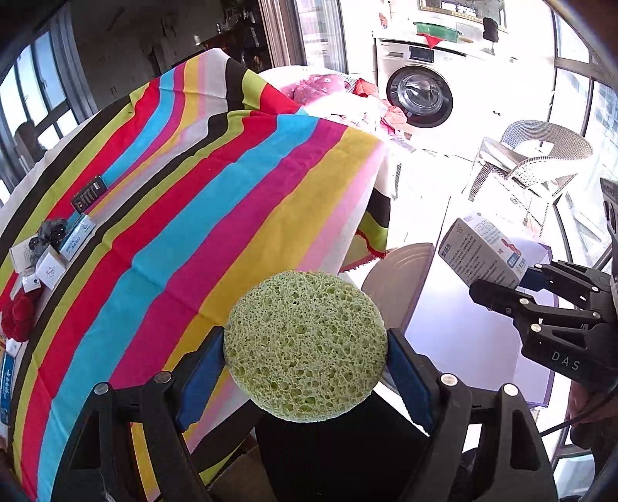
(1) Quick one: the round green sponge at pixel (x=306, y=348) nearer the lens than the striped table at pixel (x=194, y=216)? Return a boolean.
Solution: true
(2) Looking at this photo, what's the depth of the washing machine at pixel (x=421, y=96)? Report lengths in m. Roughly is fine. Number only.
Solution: 1.36
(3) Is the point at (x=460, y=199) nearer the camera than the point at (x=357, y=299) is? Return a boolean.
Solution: false
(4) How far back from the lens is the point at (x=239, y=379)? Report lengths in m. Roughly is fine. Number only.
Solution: 0.10
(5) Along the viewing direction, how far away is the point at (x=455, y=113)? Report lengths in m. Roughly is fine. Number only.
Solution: 1.11
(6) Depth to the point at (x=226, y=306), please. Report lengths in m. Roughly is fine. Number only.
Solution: 0.14
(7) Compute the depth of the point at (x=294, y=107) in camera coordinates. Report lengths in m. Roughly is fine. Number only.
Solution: 0.31
